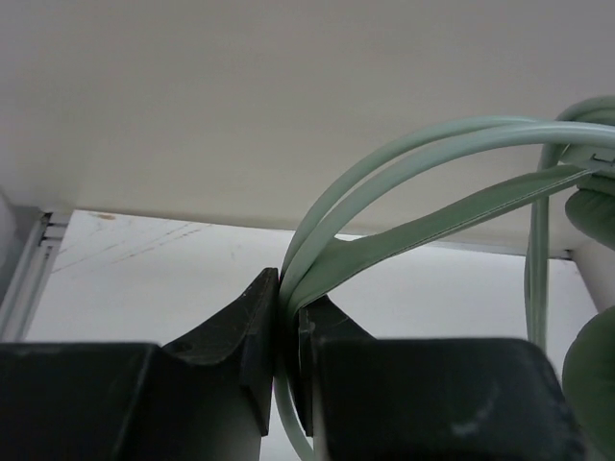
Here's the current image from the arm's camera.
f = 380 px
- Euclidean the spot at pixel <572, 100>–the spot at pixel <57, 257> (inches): 32.8
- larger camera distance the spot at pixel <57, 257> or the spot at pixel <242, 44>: spot at pixel <57, 257>
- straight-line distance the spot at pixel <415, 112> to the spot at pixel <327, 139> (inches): 5.2
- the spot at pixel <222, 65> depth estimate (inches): 18.0
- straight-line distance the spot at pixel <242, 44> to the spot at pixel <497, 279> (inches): 27.2
